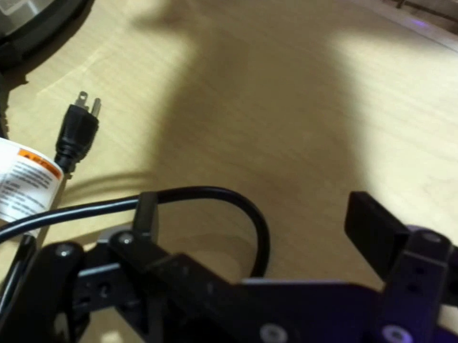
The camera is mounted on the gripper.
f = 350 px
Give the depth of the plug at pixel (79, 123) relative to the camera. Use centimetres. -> It's roughly 21.9 cm from the lens.
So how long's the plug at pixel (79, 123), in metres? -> Around 0.048 m long.
